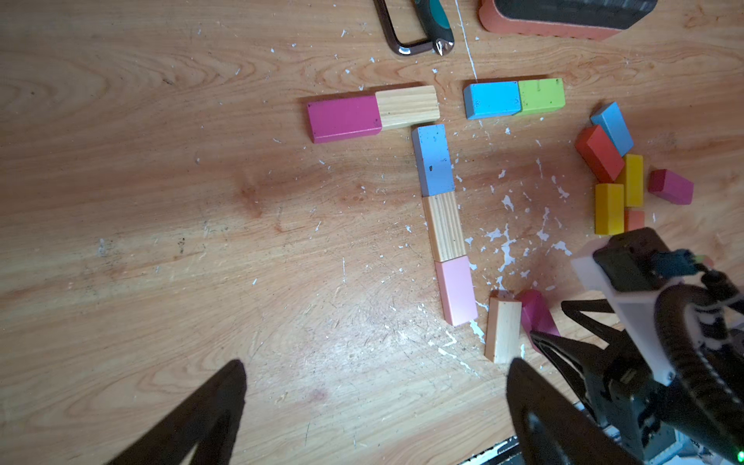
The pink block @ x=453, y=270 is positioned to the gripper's right.
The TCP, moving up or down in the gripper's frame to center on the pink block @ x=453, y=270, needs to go 6.1cm down.
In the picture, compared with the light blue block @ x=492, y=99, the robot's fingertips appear lower.
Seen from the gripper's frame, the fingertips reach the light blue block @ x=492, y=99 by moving 11.7cm to the right, 7.5cm up and 22.5cm forward.
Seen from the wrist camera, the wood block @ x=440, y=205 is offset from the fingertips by 6.1cm to the right.
